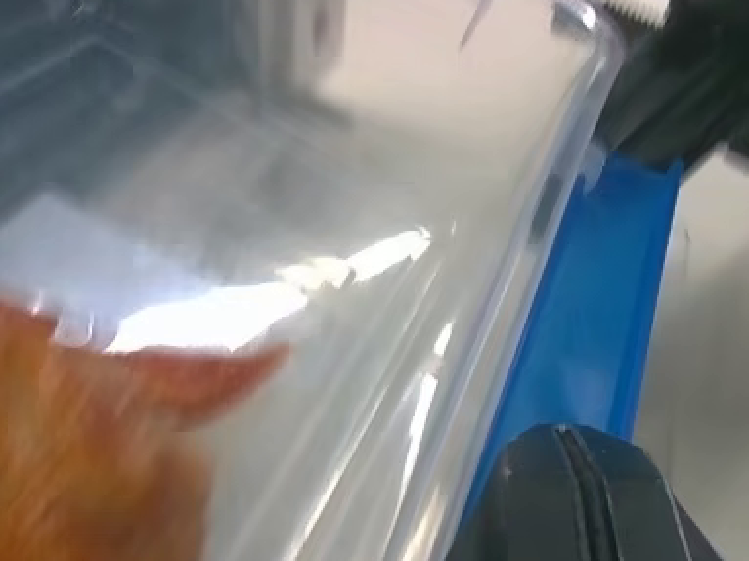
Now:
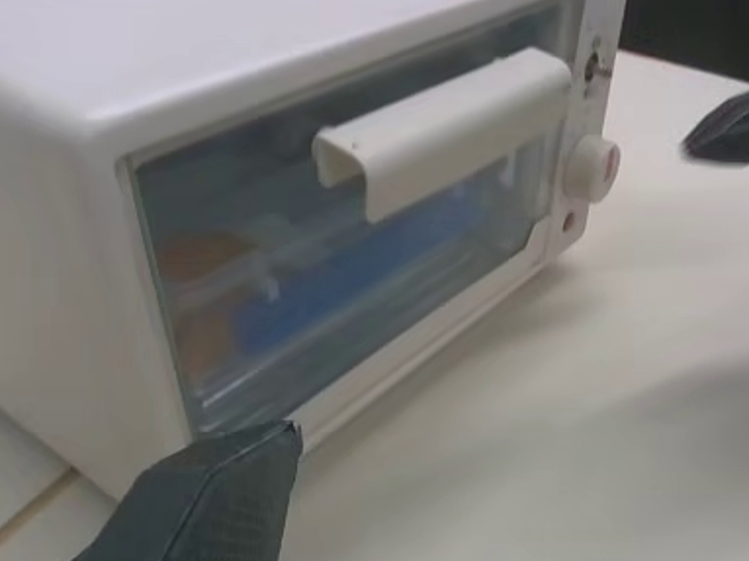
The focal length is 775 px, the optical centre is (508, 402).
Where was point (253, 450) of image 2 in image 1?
on the gripper
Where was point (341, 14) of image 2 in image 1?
out of view
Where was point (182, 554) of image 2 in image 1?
on the gripper
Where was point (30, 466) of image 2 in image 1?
out of view
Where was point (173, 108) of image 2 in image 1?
out of view
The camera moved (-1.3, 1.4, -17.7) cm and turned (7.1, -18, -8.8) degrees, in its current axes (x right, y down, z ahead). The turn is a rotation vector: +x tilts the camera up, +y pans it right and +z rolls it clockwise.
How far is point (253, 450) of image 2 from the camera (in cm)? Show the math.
Match in image 1: it moves with the camera, so can't triangulate
Estimated depth: about 8.5 cm
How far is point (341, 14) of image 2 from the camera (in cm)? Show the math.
Match in image 1: out of view, so can't triangulate
Estimated depth: about 23.9 cm
